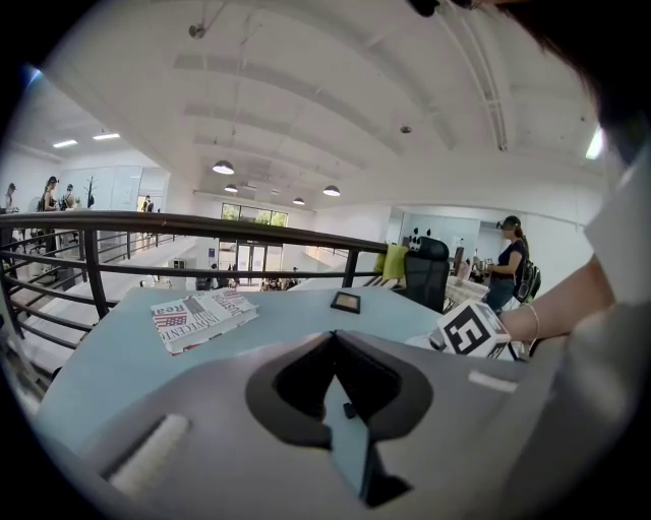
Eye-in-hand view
How much distance separates the camera from the folded newspaper at (202, 315), in feet? Leave out the unit.
Answer:
1.0
How far back from the lens is the dark railing at (202, 223), in feet? Leave out the unit.
Answer:
1.6
Identify the one closer to the camera: the surface at (442, 232) or the surface at (346, 200).
Answer:
surface at (442, 232)
Taking depth into account, what's the distance between the surface at (394, 126) and the folded newspaper at (202, 315), in feet? Leave out the unit.
Answer:
13.4
Give me the depth of the surface at (394, 126). Use feet. Leave out the unit.
Answer:
8.3
